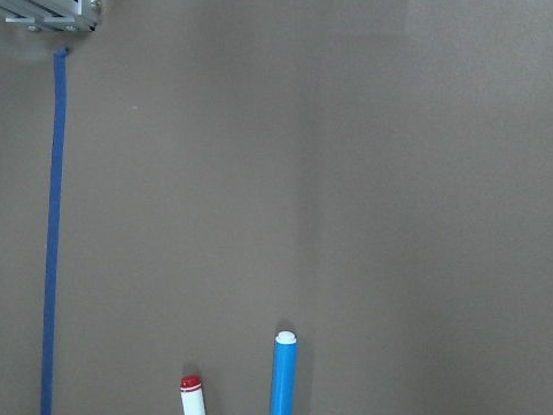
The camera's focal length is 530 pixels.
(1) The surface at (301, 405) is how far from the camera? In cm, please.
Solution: Around 38.4 cm.
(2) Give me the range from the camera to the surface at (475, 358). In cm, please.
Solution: Around 35.2 cm.
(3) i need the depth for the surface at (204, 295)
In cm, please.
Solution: Around 39.9 cm.
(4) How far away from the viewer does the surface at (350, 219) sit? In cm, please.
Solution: Around 37.0 cm.
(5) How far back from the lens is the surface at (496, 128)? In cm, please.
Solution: Around 34.5 cm.
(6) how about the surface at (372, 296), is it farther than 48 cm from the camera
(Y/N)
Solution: N.
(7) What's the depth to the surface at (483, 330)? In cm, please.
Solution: Around 35.1 cm.
